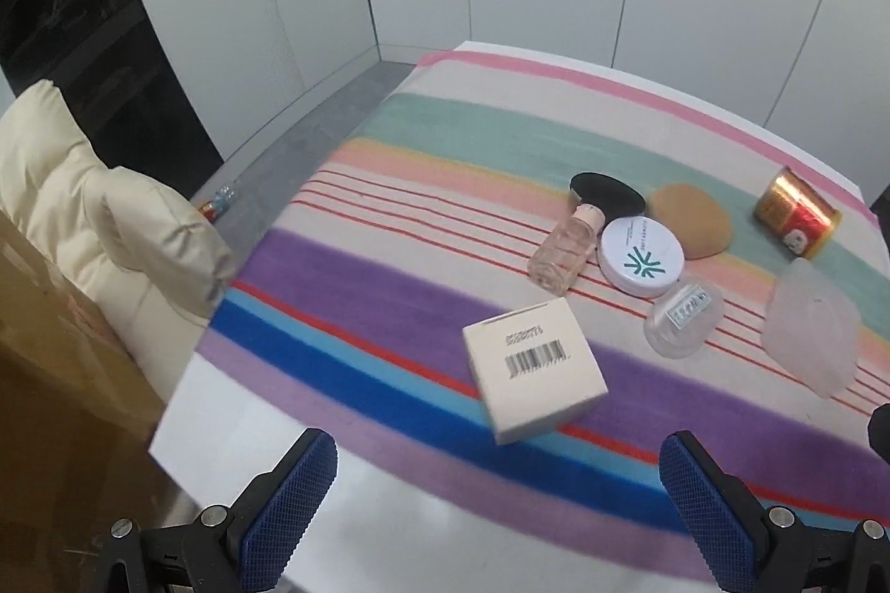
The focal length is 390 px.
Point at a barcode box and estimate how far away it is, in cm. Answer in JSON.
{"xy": [535, 370], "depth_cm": 16.5}
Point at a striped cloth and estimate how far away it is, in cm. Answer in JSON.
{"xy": [413, 234], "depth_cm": 25.3}
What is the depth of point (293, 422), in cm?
19.8
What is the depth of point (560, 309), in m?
0.18
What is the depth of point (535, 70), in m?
0.36
